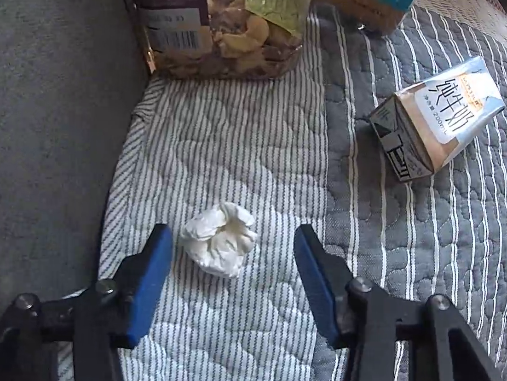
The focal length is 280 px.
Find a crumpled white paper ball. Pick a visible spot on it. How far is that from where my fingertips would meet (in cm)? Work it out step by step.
Where the fingertips would meet: pixel (230, 234), depth: about 13.1 cm
Crumpled white paper ball: pixel (219, 239), depth: about 12.5 cm
Ahead = object depth - fingertip depth = 12.5 - 13.1 = -0.6 cm
Right of the fingertips: about -0.5 cm
Down from the fingertips: about 0.1 cm
Total distance = sqrt(ahead^2 + right^2 + down^2) = sqrt((-0.6)^2 + (-0.5)^2 + 0.1^2) = 0.8 cm
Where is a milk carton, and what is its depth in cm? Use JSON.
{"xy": [435, 122], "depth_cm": 12.7}
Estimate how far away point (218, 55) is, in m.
0.15
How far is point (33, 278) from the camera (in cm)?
7.1
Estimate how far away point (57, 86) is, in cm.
7.7
